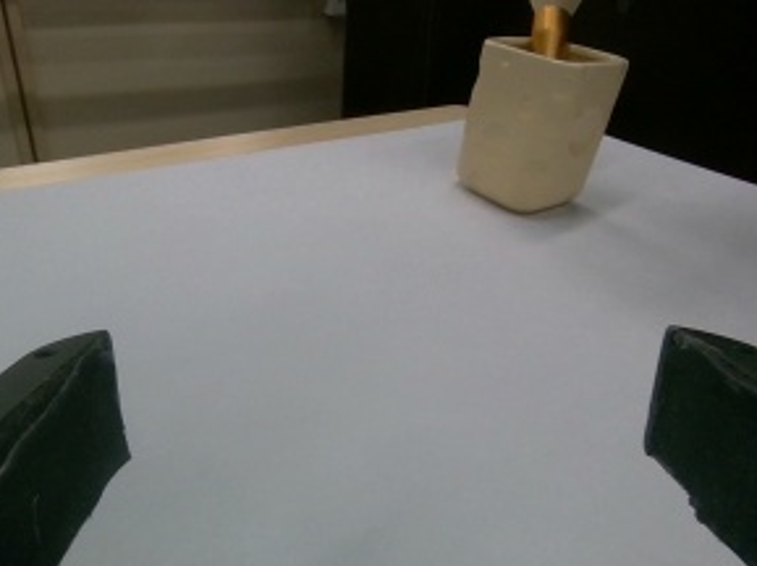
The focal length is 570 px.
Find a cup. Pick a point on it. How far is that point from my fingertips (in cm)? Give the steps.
Where the fingertips would meet: pixel (380, 347), depth ≈ 11.2 cm
Cup: pixel (538, 124), depth ≈ 38.0 cm
Ahead = object depth - fingertip depth = 38.0 - 11.2 = 26.8 cm
Right of the fingertips ≈ 13.2 cm
Down from the fingertips ≈ -13.4 cm
Straight-line distance = sqrt(ahead^2 + right^2 + down^2) = sqrt(26.8^2 + 13.2^2 + (-13.4)^2) = 32.7 cm
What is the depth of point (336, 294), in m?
0.311
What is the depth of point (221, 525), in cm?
18.9
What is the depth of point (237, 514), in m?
0.193
